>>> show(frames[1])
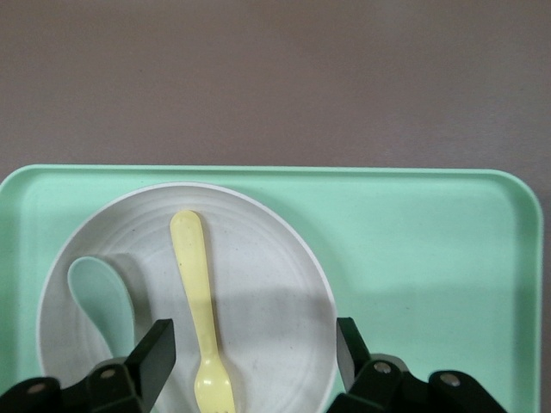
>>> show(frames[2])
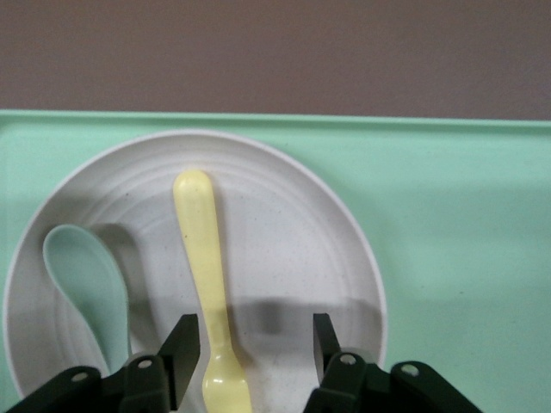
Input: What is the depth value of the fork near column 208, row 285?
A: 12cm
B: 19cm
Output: B
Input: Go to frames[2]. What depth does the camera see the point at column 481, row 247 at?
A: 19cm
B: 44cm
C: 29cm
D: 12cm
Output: A
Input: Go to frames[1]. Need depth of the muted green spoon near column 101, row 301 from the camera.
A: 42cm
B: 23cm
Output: B
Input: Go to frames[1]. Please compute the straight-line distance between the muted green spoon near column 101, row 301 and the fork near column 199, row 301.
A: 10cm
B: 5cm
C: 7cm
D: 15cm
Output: C
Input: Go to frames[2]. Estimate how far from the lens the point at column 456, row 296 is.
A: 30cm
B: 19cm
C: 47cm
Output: B
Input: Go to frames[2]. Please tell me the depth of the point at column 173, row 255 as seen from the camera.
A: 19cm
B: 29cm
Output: A
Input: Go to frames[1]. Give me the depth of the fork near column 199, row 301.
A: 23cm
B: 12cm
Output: A
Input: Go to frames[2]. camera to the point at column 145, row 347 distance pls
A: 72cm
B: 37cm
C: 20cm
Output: C
